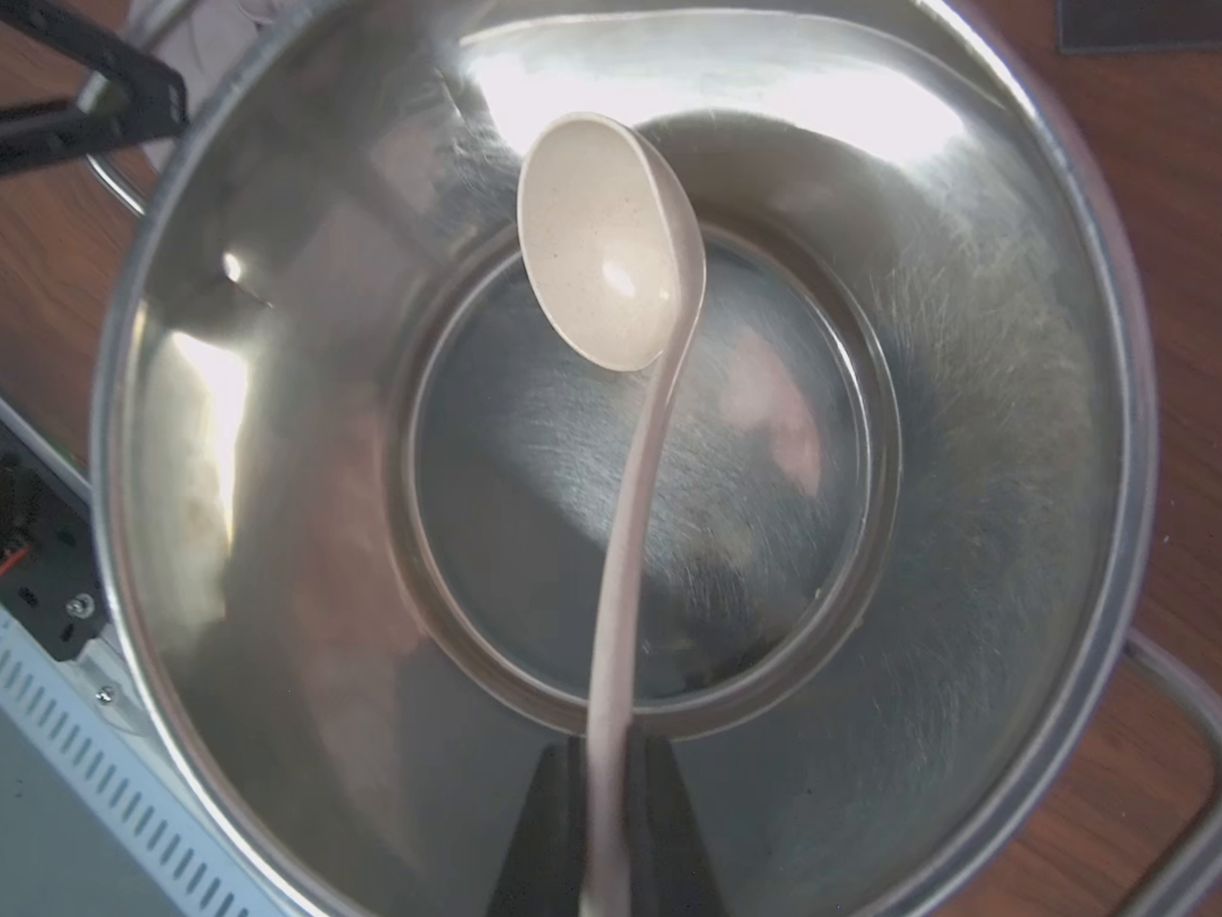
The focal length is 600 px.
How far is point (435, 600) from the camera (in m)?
0.302
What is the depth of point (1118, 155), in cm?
28.3
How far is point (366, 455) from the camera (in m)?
0.291
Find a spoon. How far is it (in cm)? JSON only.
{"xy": [614, 254], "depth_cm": 19.5}
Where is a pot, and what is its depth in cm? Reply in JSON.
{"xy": [358, 437], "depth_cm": 28.5}
